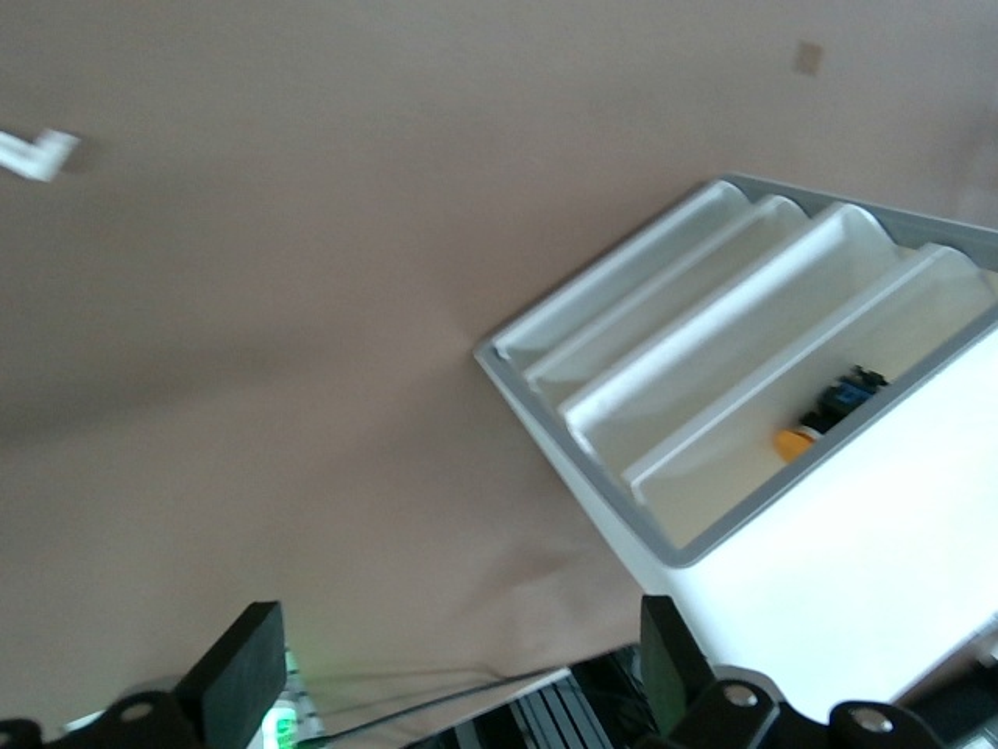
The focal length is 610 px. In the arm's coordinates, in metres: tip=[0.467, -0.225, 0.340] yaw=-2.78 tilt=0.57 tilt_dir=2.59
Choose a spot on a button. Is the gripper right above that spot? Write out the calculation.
Button: pixel (819, 418)
Where the gripper would land: (315, 249)
Error right in the picture: about 0.273 m
Error up in the picture: about -0.082 m
Picture right, in the arm's axes = (cos(yaw), sin(yaw)) = (cos(-2.78), sin(-2.78)) = (-0.935, -0.354)
Picture up, in the arm's axes = (-sin(yaw), cos(yaw)) = (0.354, -0.935)
Move = error right * picture right + error up * picture up = 0.273 * (-0.935, -0.354) + (-0.082) * (0.354, -0.935) = (-0.284, -0.020) m
Target = tip + move = (0.467, -0.225) + (-0.284, -0.020) = (0.183, -0.245) m
Distance to move = sqrt((-0.284)^2 + (-0.020)^2) = 0.285 m
Lined up (within 0.02 m)? 0.285 >= 0.02, so no
